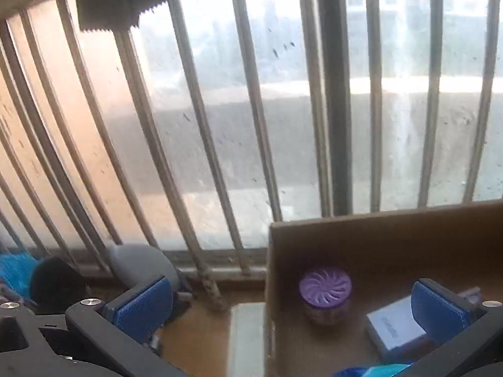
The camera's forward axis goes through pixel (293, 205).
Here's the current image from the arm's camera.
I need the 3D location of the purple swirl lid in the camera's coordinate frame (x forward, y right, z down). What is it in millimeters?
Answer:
450, 49, 120
